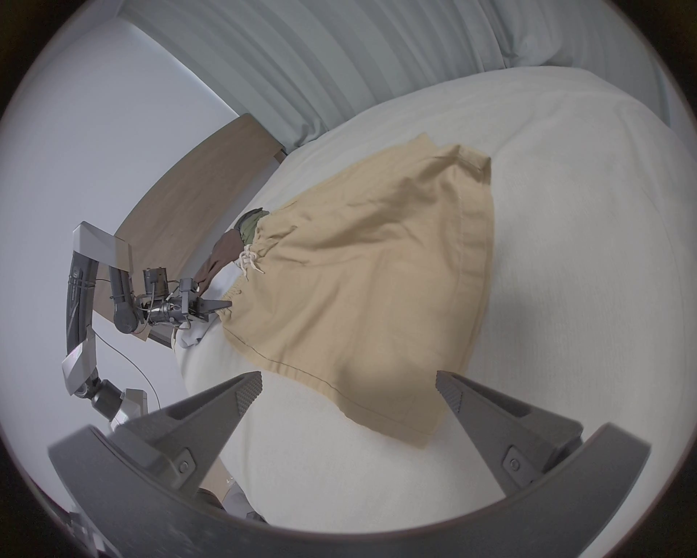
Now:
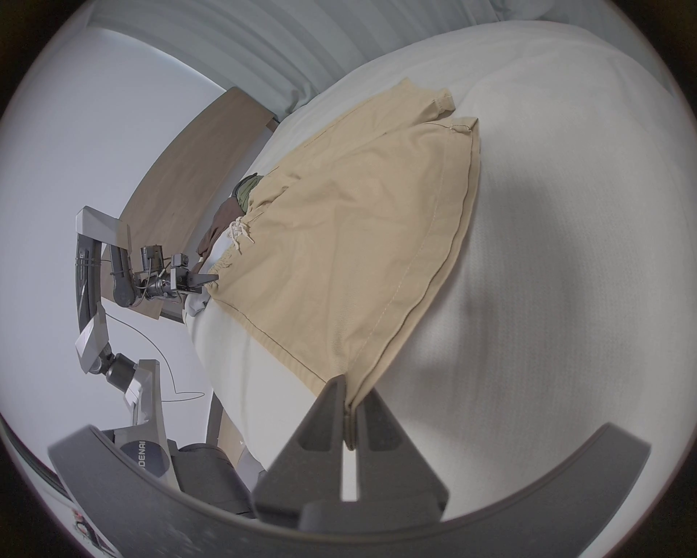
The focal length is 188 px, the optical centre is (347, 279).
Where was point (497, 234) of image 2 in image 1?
[516, 338]
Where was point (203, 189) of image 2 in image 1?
[205, 213]
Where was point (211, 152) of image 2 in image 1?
[217, 176]
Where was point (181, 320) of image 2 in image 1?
[170, 348]
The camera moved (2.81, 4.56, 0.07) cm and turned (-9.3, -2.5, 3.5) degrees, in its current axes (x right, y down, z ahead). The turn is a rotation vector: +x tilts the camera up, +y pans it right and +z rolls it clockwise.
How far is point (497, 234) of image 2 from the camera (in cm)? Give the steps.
Same point in image 1: (516, 338)
Lens distortion: too large to triangulate
Estimated depth: about 9.8 cm
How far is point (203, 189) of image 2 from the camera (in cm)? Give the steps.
Same point in image 1: (205, 213)
Lens distortion: too large to triangulate
Estimated depth: about 81.3 cm
